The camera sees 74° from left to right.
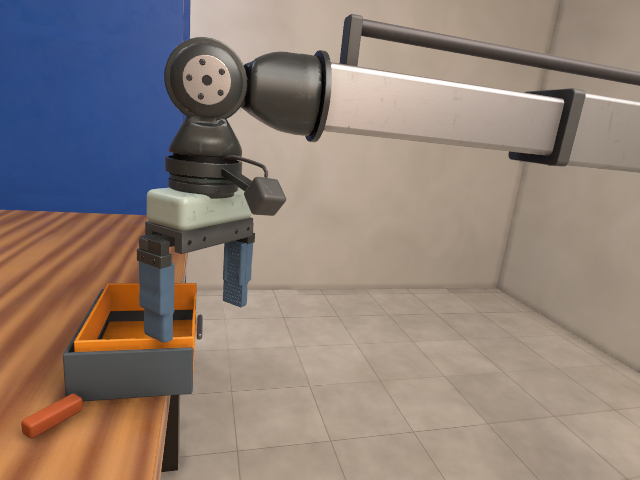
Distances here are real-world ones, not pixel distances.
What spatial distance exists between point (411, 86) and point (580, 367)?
2120 mm

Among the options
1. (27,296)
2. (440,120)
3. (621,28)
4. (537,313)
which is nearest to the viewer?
(440,120)

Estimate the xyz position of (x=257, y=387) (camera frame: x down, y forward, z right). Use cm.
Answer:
(56.4, 161.1, -23.9)

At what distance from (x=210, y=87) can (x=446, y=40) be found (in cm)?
23.6

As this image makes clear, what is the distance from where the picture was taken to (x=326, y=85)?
0.364m

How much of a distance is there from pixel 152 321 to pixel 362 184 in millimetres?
2214

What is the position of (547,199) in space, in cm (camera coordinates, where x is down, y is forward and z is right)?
(-24.7, 256.8, 138.7)

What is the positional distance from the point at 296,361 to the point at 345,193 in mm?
1089

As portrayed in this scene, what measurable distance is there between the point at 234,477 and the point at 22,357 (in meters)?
0.939

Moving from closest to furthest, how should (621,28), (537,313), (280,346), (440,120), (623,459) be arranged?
(440,120) < (623,459) < (280,346) < (621,28) < (537,313)

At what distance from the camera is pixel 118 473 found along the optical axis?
313 mm

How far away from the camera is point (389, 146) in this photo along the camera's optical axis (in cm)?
249.7

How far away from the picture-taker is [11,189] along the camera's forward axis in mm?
1052

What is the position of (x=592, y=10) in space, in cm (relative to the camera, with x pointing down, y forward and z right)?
(-125.3, 230.1, 148.8)

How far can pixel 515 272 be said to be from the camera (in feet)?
9.234

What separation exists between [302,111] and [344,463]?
1217mm

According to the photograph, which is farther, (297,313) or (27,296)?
(297,313)

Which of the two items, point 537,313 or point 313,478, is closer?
point 313,478

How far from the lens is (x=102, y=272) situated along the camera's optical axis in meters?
0.685

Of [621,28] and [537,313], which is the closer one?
[621,28]

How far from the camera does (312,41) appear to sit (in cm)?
222.7

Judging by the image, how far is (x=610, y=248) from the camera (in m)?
2.164

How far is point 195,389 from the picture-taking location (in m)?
1.563
